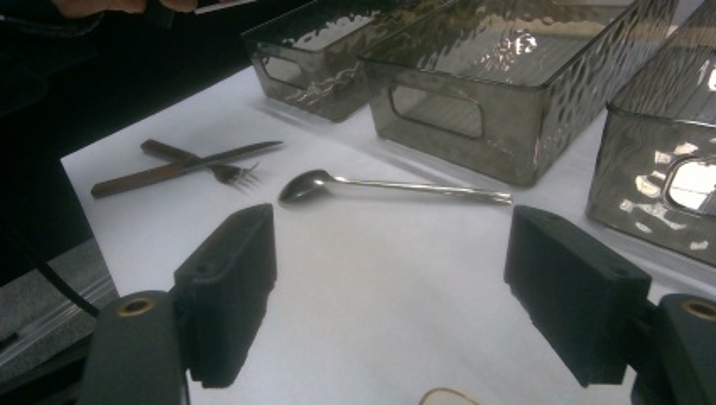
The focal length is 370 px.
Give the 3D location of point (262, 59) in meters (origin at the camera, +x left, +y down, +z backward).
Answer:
(0.107, -0.161, -0.412)

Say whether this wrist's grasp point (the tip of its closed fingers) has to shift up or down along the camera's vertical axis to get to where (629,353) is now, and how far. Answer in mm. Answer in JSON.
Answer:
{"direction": "down", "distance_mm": 21}

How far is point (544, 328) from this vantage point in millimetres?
85

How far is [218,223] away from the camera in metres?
0.302

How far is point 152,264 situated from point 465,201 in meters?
0.241

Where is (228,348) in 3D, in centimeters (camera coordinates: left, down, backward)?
(2.5, 2.8, -7.0)

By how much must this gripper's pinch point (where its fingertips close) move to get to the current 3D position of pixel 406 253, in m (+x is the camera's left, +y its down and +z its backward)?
(-0.022, 0.026, -0.123)

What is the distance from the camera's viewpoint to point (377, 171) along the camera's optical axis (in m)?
0.306

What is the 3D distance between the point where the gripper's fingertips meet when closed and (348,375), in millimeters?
111

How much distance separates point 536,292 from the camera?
0.087m

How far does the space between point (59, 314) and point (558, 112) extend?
1.552 m

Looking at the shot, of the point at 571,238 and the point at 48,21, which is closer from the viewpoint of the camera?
the point at 571,238

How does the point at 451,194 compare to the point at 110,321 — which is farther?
the point at 451,194

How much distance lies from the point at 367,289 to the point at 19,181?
141.7cm

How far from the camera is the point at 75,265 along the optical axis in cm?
136.1

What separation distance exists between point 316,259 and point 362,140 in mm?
140

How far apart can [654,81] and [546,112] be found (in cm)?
6.6

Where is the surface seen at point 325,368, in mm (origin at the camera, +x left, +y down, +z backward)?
(17, 87, -192)

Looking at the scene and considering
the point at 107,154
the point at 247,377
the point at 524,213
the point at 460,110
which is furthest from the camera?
the point at 107,154

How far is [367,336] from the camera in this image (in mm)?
199

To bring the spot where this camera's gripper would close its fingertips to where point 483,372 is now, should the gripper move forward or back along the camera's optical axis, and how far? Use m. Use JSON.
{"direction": "forward", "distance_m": 0.061}

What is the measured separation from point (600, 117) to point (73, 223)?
155.2 centimetres

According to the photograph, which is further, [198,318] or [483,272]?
[483,272]

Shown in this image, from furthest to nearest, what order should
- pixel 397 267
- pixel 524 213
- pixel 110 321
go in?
pixel 397 267, pixel 524 213, pixel 110 321

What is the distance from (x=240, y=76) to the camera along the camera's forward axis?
544mm

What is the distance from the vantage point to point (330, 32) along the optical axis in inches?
19.76

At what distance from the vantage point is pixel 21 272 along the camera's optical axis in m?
1.309
